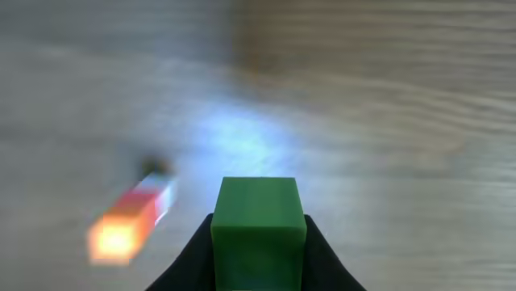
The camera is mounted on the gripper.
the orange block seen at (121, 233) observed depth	173 mm
